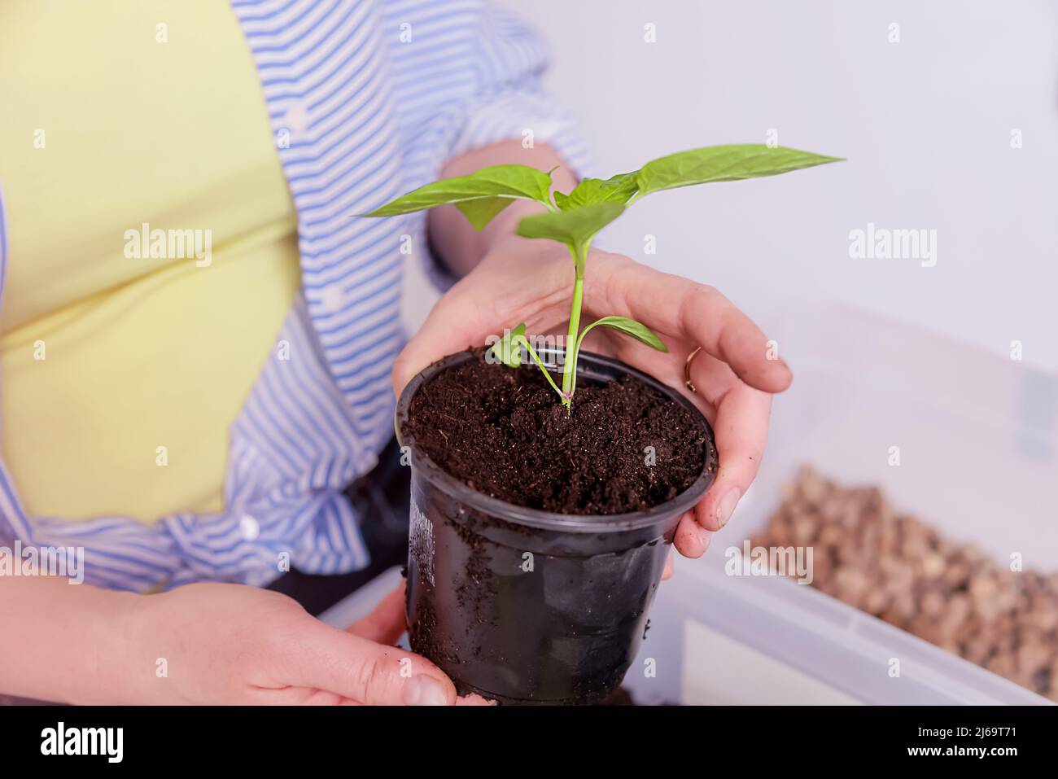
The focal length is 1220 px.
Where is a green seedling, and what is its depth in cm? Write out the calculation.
Position in the image: (588, 221)
Edge pixels: (377, 216), (834, 157)
Size in pixels = √((834 - 377)² + (216 - 157)²) = 461 px
Physical size ≈ 15.0 cm
Depth = focal length × physical size / size in pixels = 1220 × 15.0 / 461 = 39.7 cm
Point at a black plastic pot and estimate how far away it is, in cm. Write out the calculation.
Position in the image: (532, 575)
Edge pixels: (456, 686), (662, 384)
Size in pixels = √((662 - 456)² + (686 - 384)²) = 366 px
Physical size ≈ 12.9 cm
Depth = focal length × physical size / size in pixels = 1220 × 12.9 / 366 = 43.0 cm
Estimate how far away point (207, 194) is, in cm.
51.7
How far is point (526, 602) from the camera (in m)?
0.425
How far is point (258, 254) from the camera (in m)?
0.558
